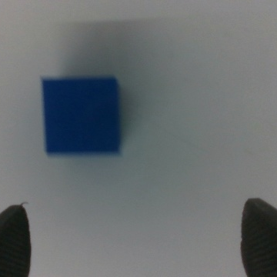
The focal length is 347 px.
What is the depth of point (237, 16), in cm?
26.8
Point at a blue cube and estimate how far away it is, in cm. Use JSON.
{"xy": [81, 115], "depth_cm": 22.5}
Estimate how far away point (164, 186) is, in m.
0.282
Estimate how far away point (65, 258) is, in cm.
29.1
